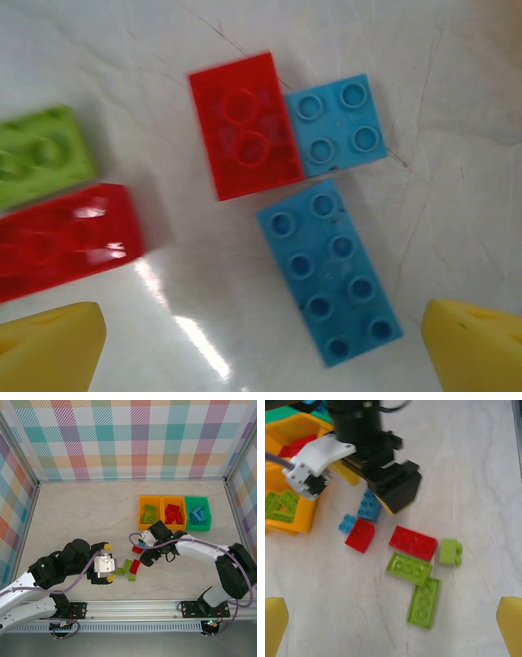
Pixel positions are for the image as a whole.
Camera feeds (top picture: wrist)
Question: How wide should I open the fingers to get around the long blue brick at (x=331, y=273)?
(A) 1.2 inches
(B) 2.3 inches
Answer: (A) 1.2 inches

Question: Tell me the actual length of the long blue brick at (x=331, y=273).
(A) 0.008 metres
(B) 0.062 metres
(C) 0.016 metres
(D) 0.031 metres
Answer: (B) 0.062 metres

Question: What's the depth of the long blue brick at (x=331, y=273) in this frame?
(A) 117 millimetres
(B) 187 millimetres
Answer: (A) 117 millimetres

